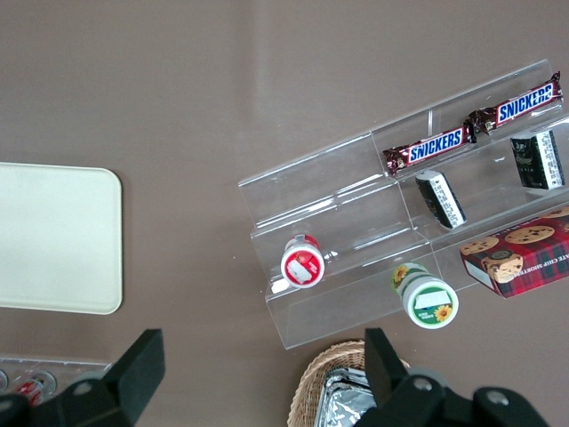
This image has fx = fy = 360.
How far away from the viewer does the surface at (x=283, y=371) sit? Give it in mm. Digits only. 627
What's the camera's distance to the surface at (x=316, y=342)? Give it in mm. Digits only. 615
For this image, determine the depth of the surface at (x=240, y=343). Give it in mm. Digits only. 623
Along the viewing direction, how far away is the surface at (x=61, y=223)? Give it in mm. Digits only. 612
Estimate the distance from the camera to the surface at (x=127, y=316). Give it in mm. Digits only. 626
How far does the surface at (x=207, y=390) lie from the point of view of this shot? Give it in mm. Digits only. 640
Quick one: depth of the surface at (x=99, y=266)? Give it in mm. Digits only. 615
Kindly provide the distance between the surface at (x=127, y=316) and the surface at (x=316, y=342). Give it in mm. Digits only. 337
